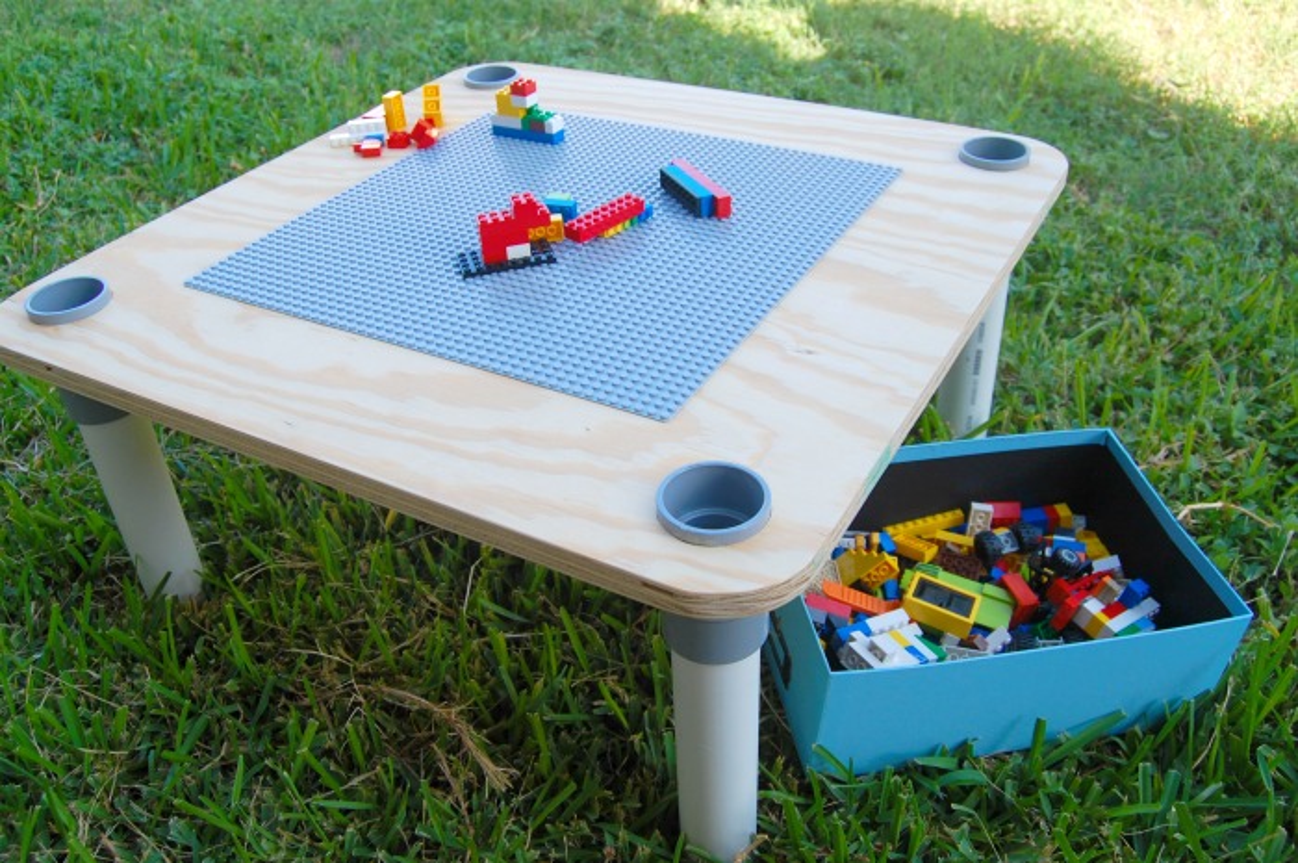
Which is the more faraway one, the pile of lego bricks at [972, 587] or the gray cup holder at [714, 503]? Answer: The pile of lego bricks.
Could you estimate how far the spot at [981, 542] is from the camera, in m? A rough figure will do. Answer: Approx. 1.37 m.
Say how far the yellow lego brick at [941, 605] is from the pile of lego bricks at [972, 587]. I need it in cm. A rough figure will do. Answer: Approx. 4 cm.
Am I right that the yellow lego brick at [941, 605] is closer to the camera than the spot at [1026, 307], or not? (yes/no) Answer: Yes.
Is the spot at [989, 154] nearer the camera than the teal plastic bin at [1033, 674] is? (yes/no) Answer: No.
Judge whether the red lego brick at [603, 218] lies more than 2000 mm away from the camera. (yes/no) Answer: No.
